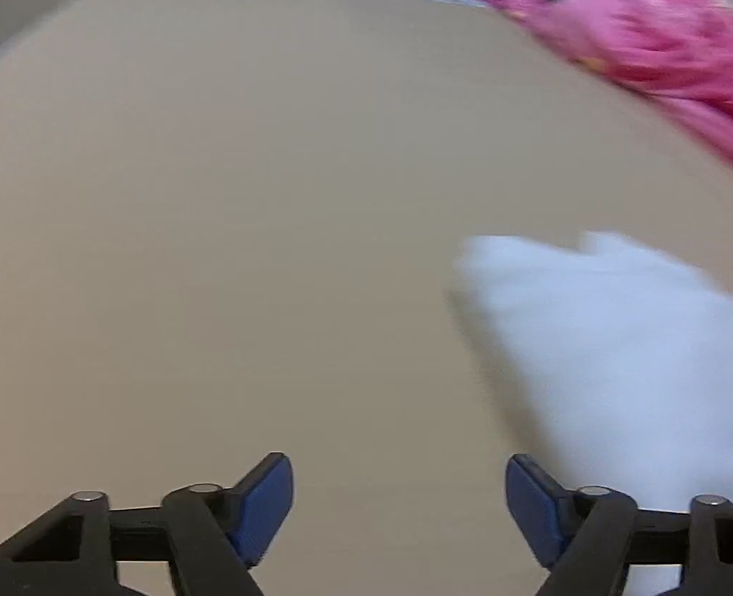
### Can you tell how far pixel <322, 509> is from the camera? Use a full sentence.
Looking through the camera, pixel <322, 509> is about 0.263 meters away.

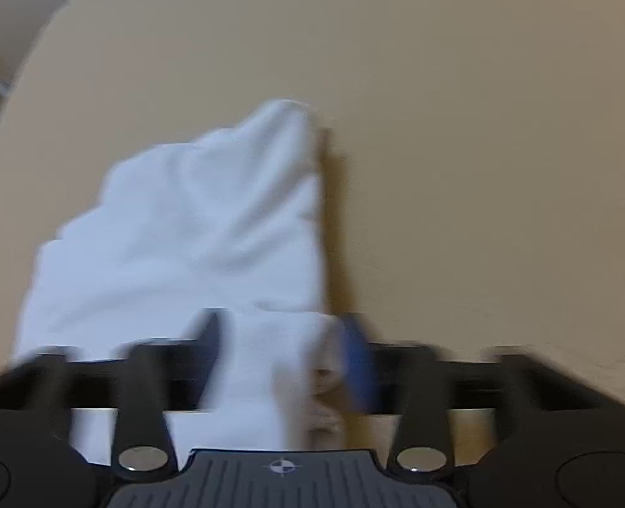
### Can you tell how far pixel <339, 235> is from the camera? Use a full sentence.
Looking through the camera, pixel <339, 235> is about 0.275 meters away.

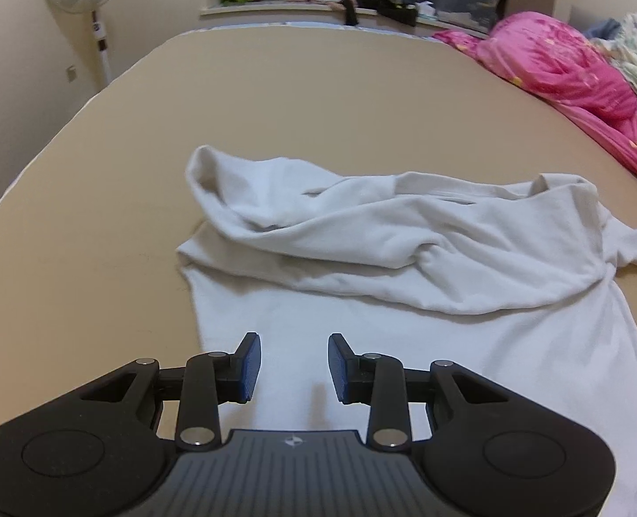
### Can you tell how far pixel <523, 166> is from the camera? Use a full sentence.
Looking through the camera, pixel <523, 166> is about 0.489 meters away.

